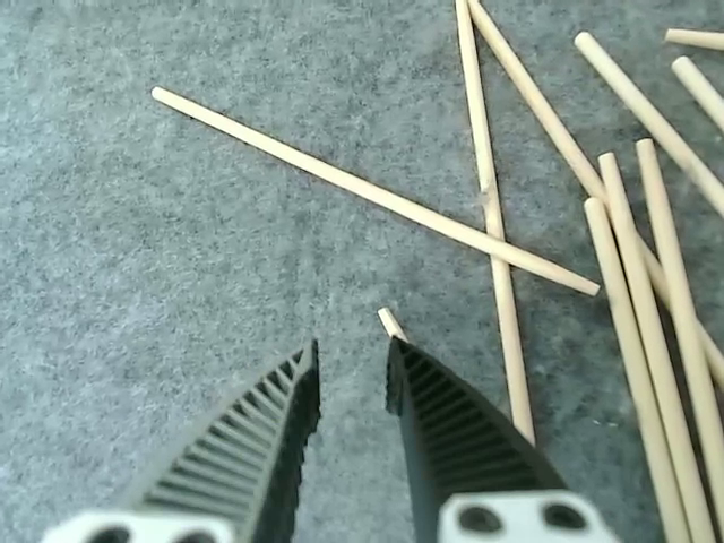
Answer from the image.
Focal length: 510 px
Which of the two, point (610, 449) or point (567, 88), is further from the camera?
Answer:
Of the pair point (610, 449) and point (567, 88), the one farther out is point (567, 88).
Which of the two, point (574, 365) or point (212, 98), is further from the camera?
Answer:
Of the pair point (574, 365) and point (212, 98), the one farther out is point (212, 98).
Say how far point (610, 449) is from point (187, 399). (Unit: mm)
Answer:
The straight-line distance between point (610, 449) and point (187, 399) is 144 mm.
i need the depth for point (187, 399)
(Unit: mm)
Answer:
Point (187, 399) lies at roughly 189 mm from the camera.
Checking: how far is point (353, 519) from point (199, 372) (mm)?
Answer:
Straight-line distance, point (353, 519) to point (199, 372): 75 mm.
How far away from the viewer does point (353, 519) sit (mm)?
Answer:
The z-distance from the camera to point (353, 519) is 167 mm.
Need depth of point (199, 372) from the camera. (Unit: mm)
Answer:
From the viewpoint of this photo, point (199, 372) is 190 mm away.
